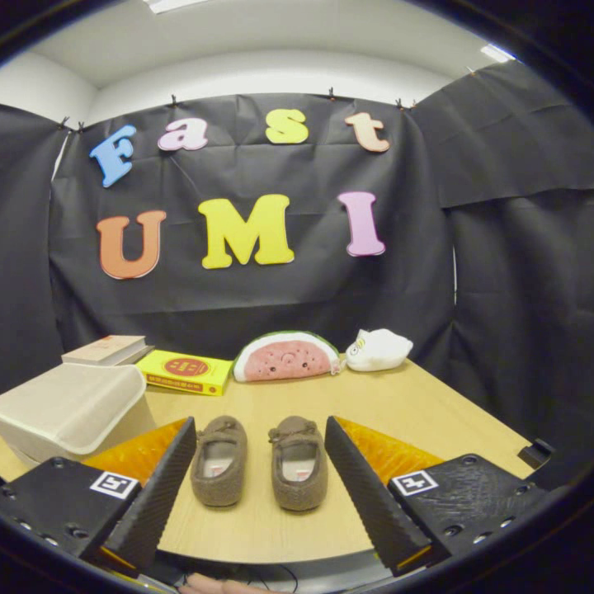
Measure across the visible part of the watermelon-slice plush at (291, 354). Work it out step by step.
Actual span ~ 28.3 cm
Opposite edges: (236, 360), (336, 350)
Span in the image = sqrt((336 - 236)**2 + (360 - 350)**2) = 100 px
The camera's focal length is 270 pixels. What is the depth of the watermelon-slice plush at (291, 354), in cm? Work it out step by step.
Distance = focal length * actual span / span in the image = 270 * 28.3 / 100 = 76.4 cm
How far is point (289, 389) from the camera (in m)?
0.661
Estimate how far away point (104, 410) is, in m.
0.298
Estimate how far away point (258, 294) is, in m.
1.017
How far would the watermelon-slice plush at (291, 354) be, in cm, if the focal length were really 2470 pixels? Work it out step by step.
Distance = focal length * actual span / span in the image = 2470 * 28.3 / 100 = 699.0 cm
